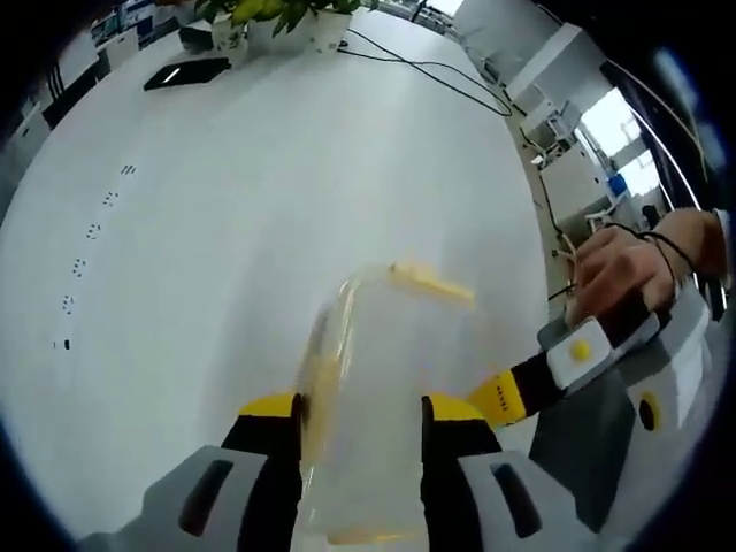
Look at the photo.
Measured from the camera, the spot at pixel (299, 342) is 18.2 cm away.
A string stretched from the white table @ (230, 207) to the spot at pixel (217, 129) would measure 12.7 cm.
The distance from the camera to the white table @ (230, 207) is 19.1 cm.
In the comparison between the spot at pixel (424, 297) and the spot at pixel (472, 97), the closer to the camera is the spot at pixel (424, 297).
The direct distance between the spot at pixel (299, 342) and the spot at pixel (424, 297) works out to 12.2 cm.
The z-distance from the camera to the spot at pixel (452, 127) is 34.2 cm.
